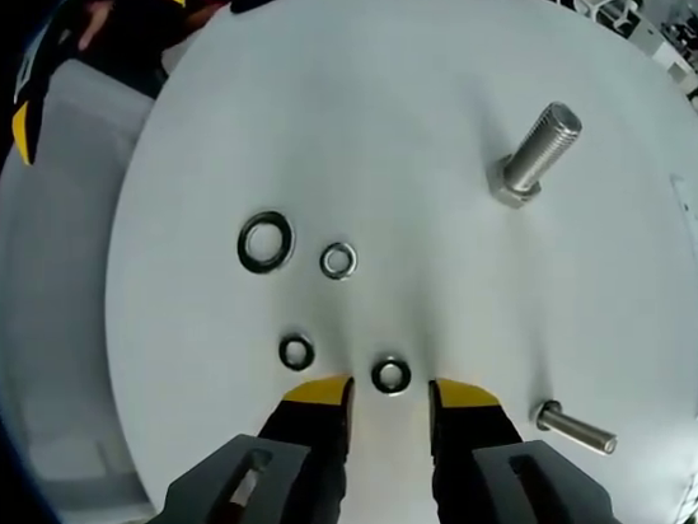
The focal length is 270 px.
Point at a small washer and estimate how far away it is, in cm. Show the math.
Pixel: (392, 374)
Endpoints: (371, 375), (410, 375)
Apparent size = 410 - 371 = 39 px
Real size: about 1.8 cm
Distance = focal length * real size / apparent size = 270 * 1.8 / 39 = 12.5 cm
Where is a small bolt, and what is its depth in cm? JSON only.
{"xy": [576, 427], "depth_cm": 8.1}
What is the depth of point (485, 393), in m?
0.09
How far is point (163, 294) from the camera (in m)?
0.13
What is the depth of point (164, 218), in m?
0.14
